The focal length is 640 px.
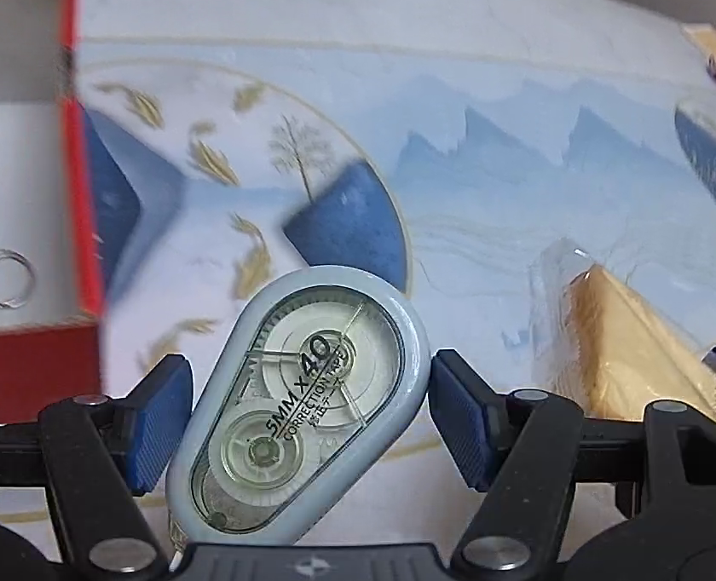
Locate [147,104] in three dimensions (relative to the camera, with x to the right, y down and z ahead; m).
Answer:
(-0.125, -0.109, 0.354)

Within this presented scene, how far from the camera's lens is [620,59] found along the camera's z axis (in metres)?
0.62

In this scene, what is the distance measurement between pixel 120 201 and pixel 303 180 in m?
0.11

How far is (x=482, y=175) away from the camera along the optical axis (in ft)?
1.38

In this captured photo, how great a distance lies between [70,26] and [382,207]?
20.8 centimetres

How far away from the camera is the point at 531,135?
18.46 inches

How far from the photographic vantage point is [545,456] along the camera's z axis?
0.288 feet

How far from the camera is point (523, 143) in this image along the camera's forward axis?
460mm

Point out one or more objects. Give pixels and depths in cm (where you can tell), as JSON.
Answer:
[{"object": "pale-blue correction tape dispenser", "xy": [296, 405], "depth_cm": 14.6}, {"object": "key ring", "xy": [6, 277]}, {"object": "table", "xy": [530, 55], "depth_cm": 54.7}]

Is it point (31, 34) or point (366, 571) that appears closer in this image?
point (366, 571)

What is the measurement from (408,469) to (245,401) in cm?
15.9

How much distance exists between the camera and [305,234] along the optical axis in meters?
0.34

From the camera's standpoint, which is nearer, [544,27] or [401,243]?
[401,243]

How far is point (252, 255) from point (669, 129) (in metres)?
0.46

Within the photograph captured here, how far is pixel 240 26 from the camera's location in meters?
0.43

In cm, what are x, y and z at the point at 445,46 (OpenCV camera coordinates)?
(7.5, -20.1, 50.2)

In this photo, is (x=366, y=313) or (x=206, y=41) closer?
(x=366, y=313)

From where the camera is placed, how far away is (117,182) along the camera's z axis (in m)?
0.32
